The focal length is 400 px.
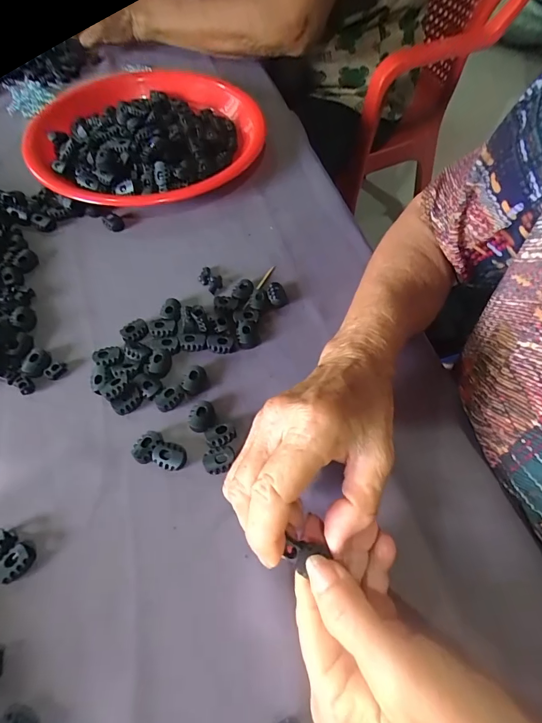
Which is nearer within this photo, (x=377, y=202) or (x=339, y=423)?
(x=339, y=423)

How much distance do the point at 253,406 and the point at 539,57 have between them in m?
2.074

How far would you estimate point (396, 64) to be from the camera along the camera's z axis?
58.3cm

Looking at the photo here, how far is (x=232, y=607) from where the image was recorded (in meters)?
0.232

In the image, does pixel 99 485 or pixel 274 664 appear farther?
pixel 99 485

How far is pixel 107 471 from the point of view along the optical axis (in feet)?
0.882

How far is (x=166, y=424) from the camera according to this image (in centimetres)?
28.8

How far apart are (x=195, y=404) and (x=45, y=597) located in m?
0.144

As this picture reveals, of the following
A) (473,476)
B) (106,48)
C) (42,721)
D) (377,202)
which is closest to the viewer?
(42,721)

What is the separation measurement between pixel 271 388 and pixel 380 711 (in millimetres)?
194

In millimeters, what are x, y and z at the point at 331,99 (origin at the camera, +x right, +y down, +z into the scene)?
(98, -429, 647)

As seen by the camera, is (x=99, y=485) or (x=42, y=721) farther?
(x=99, y=485)

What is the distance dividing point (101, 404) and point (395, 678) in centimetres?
24.2

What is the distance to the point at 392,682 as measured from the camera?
0.513 feet

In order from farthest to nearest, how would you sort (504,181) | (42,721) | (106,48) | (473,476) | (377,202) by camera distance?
(377,202) > (106,48) > (473,476) > (504,181) > (42,721)

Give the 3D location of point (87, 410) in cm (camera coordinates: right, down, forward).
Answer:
(-13.6, 3.6, 29.2)

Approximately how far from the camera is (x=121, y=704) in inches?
8.19

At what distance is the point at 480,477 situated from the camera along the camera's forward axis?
27.4 cm

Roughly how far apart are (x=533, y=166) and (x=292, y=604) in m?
0.285

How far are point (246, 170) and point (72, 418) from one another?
0.950 feet

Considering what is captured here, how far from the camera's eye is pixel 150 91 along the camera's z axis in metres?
0.490

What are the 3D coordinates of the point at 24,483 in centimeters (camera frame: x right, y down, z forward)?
(-16.5, 8.1, 26.4)

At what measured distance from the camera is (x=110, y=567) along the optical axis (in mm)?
243
